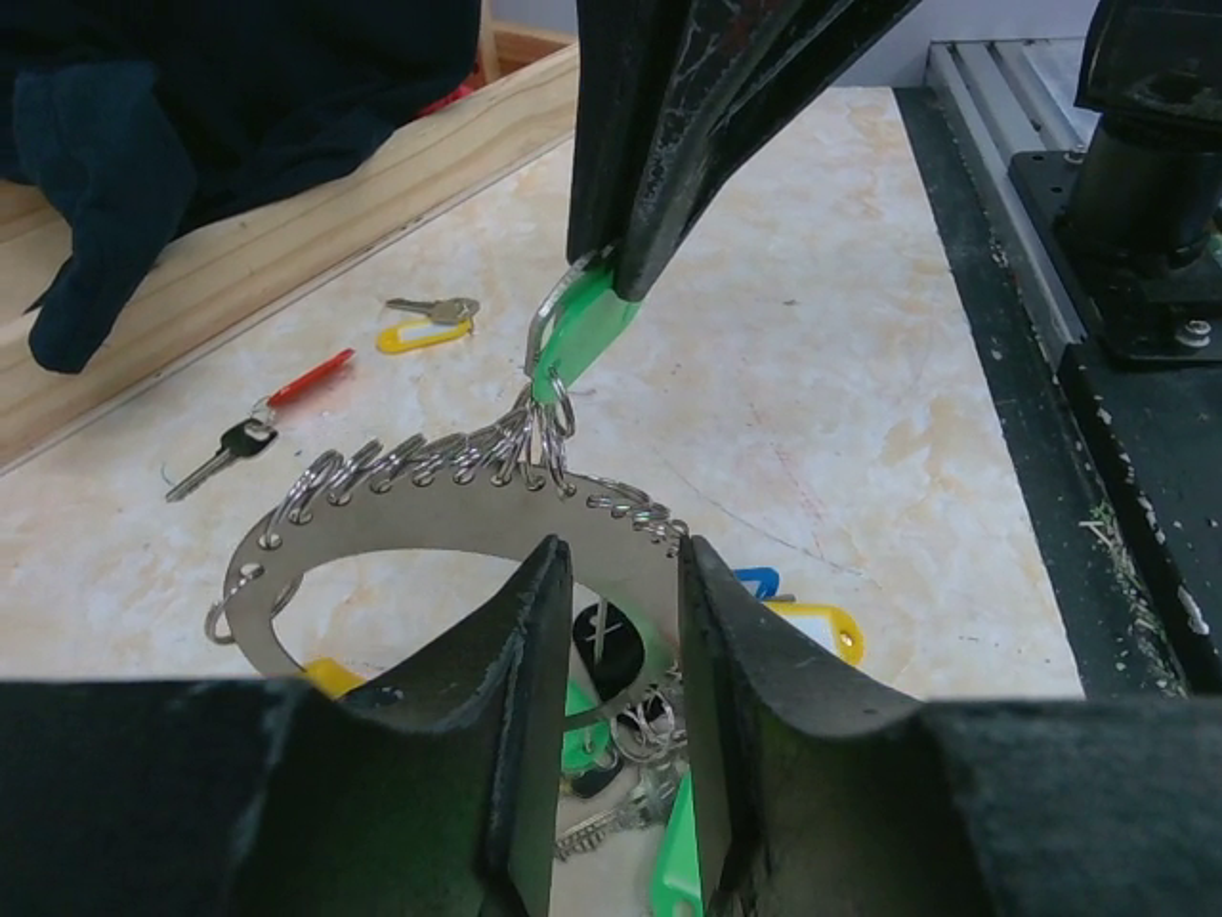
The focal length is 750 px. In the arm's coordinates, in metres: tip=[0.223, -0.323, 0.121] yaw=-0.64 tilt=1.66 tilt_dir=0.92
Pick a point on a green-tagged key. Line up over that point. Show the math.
Green-tagged key: pixel (581, 335)
Going straight down, the gripper lands at: (625, 555)
Gap right in the image ≈ -0.003 m
Gap up in the image ≈ 0.018 m
Image right, in the arm's axes = (cos(yaw), sin(yaw)) = (cos(-0.64), sin(-0.64)) = (0.802, -0.597)
Image up, in the arm's axes = (-sin(yaw), cos(yaw)) = (0.597, 0.802)
Move = gap right * image right + gap up * image up = -0.003 * (0.802, -0.597) + 0.018 * (0.597, 0.802) = (0.008, 0.016) m
New position = tip + move = (0.223, -0.323) + (0.008, 0.016) = (0.231, -0.307) m
Length of the move = sqrt(0.008^2 + 0.016^2) = 0.018 m
Lined up before the move (within 0.02 m)? 0.018 < 0.02, so yes
